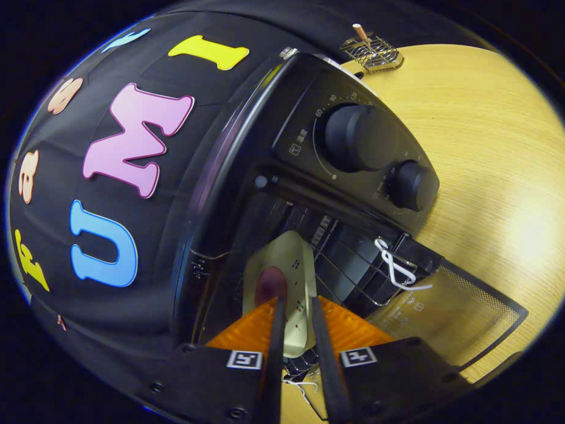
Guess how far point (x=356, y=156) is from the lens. 69 millimeters.
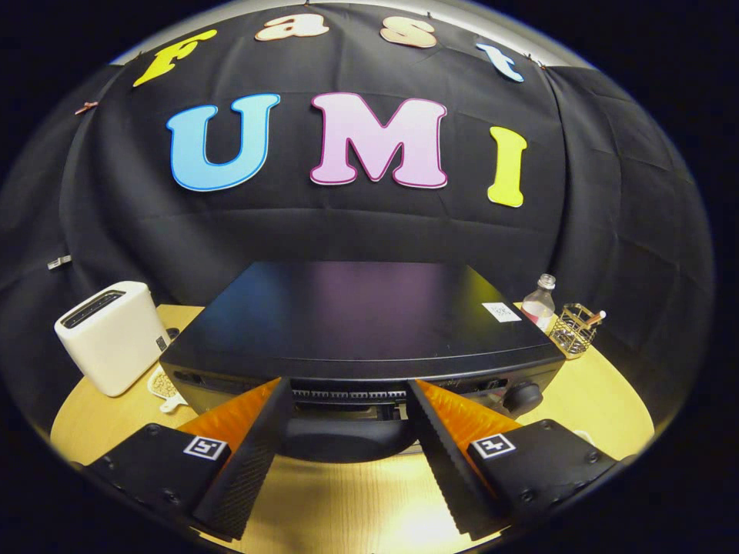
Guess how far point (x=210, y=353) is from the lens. 148 millimeters.
